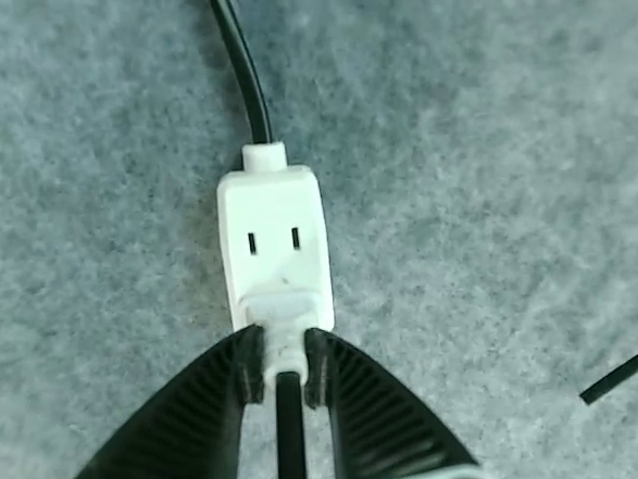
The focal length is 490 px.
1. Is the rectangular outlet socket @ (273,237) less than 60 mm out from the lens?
no
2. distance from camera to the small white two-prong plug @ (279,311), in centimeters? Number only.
11.8
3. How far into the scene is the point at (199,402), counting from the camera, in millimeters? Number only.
97
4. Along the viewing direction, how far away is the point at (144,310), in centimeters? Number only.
13.3
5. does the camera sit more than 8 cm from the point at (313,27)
yes
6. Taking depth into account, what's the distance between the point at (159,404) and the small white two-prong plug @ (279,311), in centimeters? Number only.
3.5
